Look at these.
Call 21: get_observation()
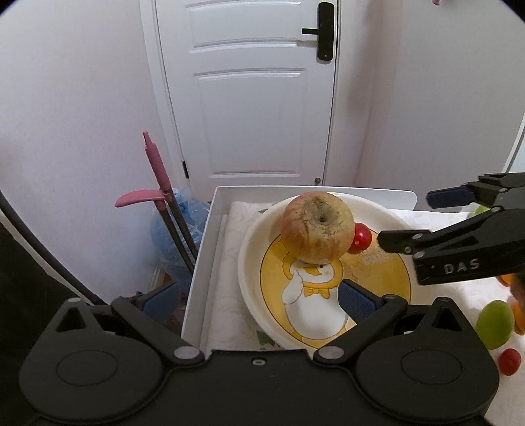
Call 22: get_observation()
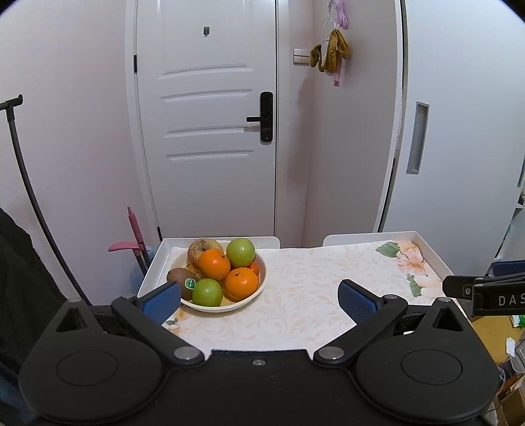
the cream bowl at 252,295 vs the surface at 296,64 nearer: cream bowl at 252,295
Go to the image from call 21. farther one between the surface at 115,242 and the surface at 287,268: surface at 115,242
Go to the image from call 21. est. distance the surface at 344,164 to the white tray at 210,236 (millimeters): 1176
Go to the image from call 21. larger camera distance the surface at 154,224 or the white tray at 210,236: surface at 154,224
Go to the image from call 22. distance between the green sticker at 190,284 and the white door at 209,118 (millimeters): 1063
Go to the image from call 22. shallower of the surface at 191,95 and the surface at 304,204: surface at 191,95
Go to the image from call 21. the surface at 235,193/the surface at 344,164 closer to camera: surface at 235,193
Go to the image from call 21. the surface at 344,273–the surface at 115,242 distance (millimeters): 787
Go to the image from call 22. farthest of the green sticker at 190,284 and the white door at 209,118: white door
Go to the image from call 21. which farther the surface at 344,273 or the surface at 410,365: surface at 344,273
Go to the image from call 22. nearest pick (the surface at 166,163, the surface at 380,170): surface at 380,170
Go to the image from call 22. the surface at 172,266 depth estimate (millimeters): 472
